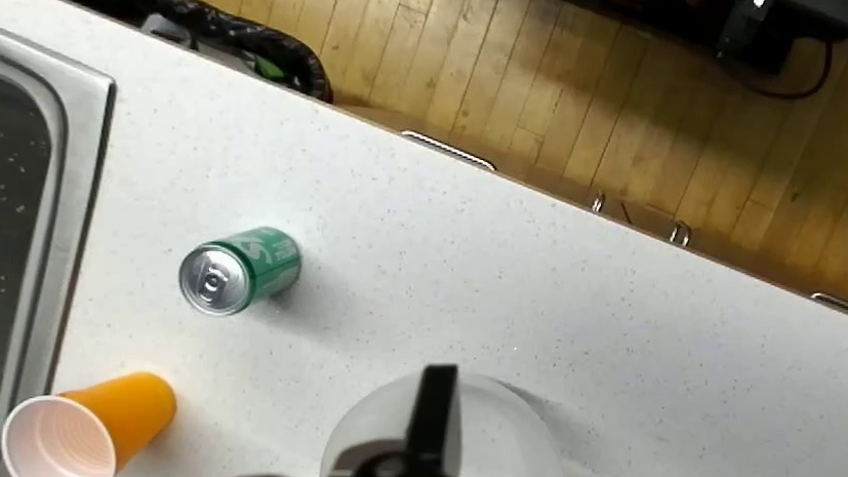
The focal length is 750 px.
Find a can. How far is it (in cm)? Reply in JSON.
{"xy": [242, 267], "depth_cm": 55.2}
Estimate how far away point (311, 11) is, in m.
1.495
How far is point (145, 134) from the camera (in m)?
0.641
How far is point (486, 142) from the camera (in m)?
1.514
